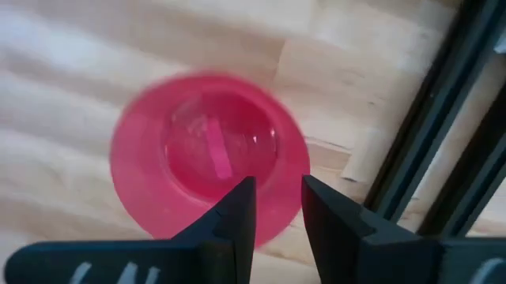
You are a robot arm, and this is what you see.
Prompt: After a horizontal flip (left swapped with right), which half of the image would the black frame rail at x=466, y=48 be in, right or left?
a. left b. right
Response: a.

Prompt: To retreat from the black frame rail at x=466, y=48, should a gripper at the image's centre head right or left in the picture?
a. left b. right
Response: a.

